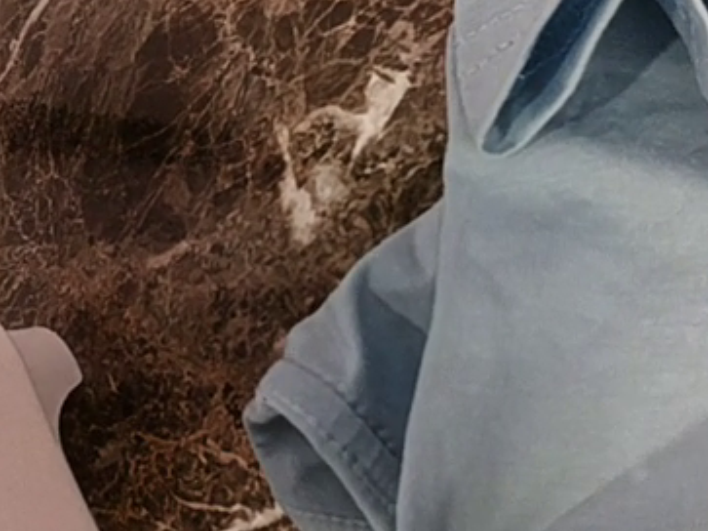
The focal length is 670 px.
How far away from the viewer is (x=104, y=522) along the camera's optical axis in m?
0.190

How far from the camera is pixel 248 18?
0.500 ft

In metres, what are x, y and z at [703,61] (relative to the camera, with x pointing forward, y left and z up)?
(0.096, -0.057, 0.034)

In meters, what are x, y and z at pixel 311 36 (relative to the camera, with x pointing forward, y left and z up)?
(0.145, 0.010, 0.051)

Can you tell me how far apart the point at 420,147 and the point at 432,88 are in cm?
1.2

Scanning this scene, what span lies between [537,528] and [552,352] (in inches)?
1.17

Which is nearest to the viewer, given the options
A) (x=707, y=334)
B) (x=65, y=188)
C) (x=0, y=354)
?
(x=707, y=334)

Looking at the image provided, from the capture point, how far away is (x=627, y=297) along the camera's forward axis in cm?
10.4

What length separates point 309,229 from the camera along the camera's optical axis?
0.483ft

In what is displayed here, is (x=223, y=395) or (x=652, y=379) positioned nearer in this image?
(x=652, y=379)

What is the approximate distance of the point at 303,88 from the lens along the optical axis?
14.6 centimetres

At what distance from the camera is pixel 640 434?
0.335ft

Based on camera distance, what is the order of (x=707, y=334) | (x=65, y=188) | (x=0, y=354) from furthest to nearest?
(x=65, y=188) > (x=0, y=354) > (x=707, y=334)

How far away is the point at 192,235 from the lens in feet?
0.537

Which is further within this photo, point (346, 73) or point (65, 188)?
point (65, 188)

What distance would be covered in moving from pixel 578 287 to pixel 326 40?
78 mm

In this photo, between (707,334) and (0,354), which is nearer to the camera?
(707,334)

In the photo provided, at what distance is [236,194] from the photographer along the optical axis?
15.6cm

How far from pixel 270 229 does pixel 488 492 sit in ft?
0.257

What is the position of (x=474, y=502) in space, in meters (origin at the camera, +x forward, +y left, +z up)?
(0.104, -0.019, -0.039)

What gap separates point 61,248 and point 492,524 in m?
0.148

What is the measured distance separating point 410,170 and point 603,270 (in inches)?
1.86

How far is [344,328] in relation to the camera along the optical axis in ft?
0.407
